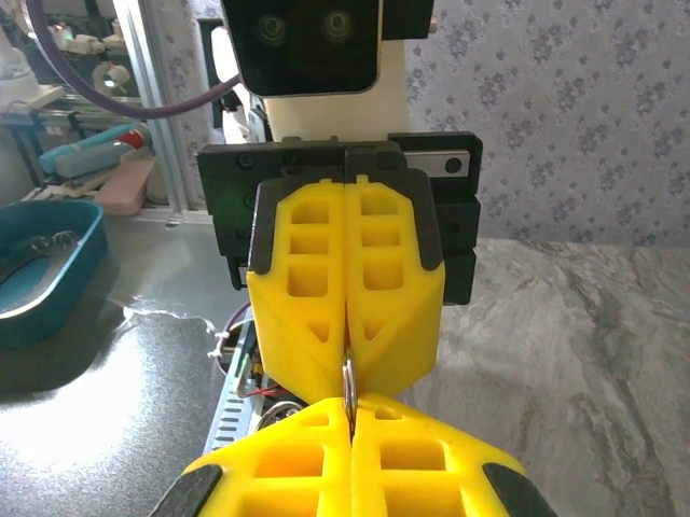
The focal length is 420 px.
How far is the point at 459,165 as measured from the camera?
15.7 cm

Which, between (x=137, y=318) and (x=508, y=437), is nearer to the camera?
(x=508, y=437)

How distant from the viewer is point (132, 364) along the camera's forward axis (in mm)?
487

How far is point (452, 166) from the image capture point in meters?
0.157

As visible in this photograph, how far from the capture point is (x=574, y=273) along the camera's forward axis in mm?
642

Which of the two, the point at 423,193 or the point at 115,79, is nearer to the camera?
the point at 423,193

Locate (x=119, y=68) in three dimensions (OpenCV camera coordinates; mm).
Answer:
(-542, -455, 994)

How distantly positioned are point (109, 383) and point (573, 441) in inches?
19.77

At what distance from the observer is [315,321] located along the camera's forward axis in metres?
0.098

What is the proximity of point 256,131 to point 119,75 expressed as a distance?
0.918m

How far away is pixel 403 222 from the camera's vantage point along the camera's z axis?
0.117 m

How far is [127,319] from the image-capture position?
21.23 inches

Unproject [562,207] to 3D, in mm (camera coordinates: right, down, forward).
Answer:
(376, -90, 730)

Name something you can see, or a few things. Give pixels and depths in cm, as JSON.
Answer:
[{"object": "blue tray", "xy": [42, 264], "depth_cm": 61.4}]

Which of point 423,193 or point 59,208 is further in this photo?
point 59,208

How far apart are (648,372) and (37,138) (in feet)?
4.565

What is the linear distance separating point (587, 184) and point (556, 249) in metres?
0.124

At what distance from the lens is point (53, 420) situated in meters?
0.432
